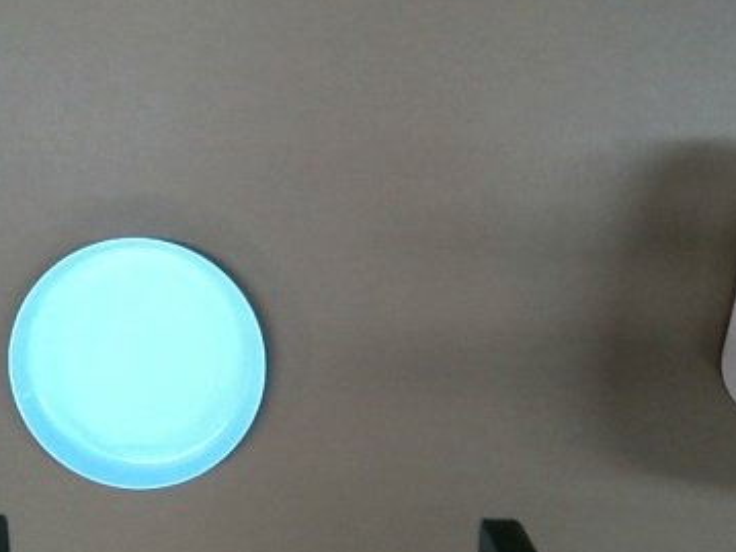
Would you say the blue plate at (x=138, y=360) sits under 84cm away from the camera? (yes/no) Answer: Yes
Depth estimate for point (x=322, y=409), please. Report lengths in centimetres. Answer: 60.0
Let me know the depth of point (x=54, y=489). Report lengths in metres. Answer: 0.588
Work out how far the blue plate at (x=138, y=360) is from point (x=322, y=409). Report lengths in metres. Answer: 0.143
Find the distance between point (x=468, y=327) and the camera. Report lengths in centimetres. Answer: 60.2
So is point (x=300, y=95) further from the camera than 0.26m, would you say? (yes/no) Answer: Yes
